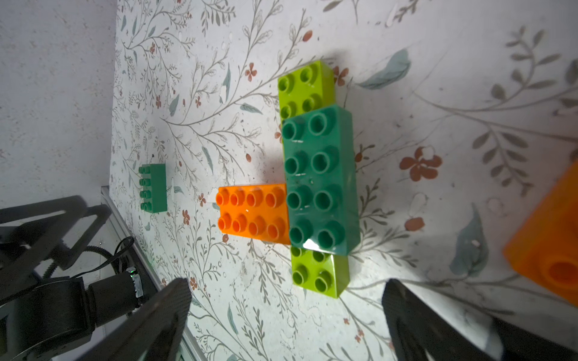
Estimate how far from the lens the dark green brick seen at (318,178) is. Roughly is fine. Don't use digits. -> Ten centimetres.
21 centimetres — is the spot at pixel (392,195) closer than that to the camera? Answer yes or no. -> Yes.
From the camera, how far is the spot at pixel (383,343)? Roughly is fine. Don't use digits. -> Twelve centimetres.
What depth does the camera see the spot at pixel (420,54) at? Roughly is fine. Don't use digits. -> Ten centimetres.
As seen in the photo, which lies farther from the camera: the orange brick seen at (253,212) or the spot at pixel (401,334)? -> The orange brick seen at (253,212).
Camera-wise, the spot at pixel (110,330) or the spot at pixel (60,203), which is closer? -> The spot at pixel (60,203).
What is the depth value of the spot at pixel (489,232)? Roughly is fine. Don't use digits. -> Nine centimetres.
